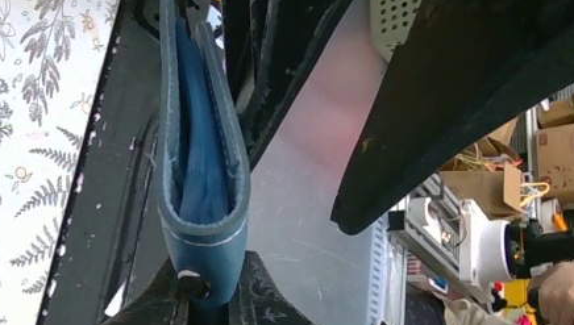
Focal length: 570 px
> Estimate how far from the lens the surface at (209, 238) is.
9.1 cm
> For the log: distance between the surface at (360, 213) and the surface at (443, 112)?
3.8 cm
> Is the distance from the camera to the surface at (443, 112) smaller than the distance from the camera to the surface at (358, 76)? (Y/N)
Y
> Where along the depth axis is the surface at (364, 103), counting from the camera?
80.9 cm
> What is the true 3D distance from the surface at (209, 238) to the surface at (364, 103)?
73.3 cm
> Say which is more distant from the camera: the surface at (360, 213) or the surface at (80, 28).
The surface at (80, 28)
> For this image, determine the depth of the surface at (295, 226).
61.0 cm
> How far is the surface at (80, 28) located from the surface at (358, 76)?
47.3 cm
